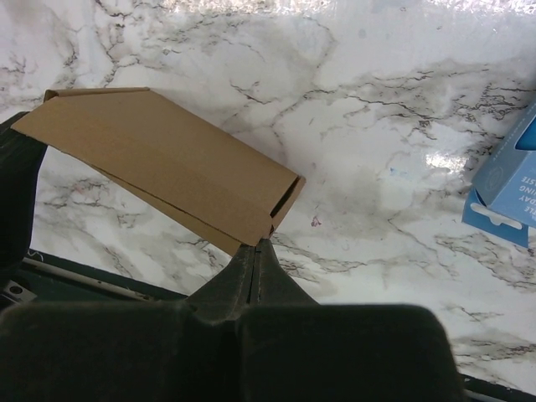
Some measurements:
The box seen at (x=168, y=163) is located 6 cm from the end effector's fingertips.
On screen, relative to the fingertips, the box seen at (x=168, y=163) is higher.
